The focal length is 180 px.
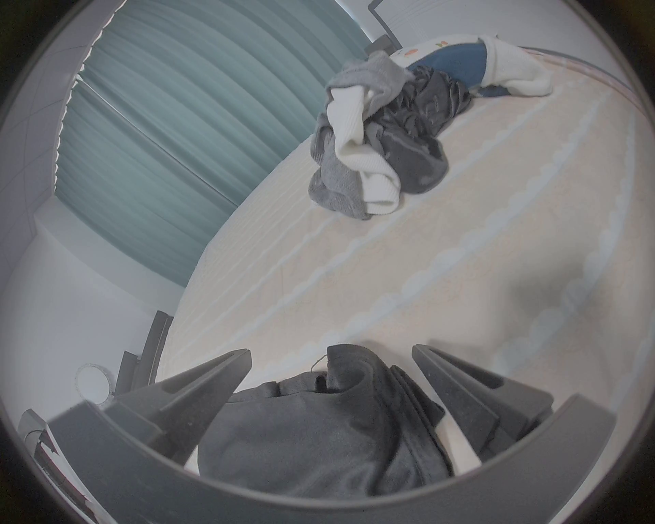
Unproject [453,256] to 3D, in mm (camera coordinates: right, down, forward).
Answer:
(94, -4, 114)

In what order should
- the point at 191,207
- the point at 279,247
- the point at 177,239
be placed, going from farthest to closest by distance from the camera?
1. the point at 177,239
2. the point at 191,207
3. the point at 279,247

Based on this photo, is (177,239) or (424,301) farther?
(177,239)

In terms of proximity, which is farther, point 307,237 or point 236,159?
point 236,159

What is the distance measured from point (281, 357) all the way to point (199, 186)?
1.711 metres

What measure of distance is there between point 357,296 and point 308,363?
0.076m

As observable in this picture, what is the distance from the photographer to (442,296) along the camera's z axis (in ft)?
0.350

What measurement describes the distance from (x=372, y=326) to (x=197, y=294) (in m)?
0.765

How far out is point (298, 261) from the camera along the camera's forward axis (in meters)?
0.242

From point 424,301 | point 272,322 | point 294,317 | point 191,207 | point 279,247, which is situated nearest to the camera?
point 424,301

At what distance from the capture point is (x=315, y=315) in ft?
0.566

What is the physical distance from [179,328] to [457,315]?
926mm

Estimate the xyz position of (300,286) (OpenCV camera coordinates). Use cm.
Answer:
(-3.3, 2.9, 21.2)

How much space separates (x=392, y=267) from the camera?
0.145 meters

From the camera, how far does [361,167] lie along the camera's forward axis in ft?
0.555

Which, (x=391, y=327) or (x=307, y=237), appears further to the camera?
(x=307, y=237)

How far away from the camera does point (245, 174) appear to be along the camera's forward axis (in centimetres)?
129.2

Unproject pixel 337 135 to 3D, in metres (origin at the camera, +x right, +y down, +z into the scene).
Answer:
(0.011, -0.131, 0.160)

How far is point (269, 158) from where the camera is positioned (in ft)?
4.079

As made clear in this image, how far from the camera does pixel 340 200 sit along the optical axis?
21.2cm

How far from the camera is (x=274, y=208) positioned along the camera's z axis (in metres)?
0.473

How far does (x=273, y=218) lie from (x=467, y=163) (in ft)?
1.313

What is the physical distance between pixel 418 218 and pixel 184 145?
173.6 centimetres
